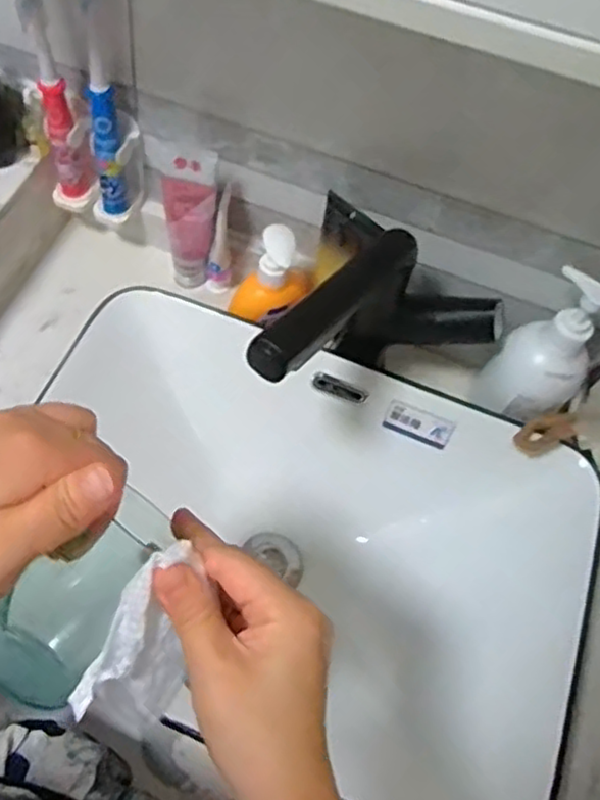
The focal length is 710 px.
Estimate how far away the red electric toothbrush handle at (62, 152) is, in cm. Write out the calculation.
Edge pixels: (57, 77), (78, 211)
True span ≈ 12.5 cm
Span in pixels = √((78 − 57)² + (211 − 77)²) = 136 px
Distance from the camera = focal length × true span / span in pixels = 710 × 12.5 / 136 = 65.3 cm
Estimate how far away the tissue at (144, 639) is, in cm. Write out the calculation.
Edge pixels: (192, 545), (103, 721)
True span ≈ 8.4 cm
Span in pixels = √((192 − 103)² + (721 − 545)²) = 197 px
Distance from the camera = focal length × true span / span in pixels = 710 × 8.4 / 197 = 30.3 cm
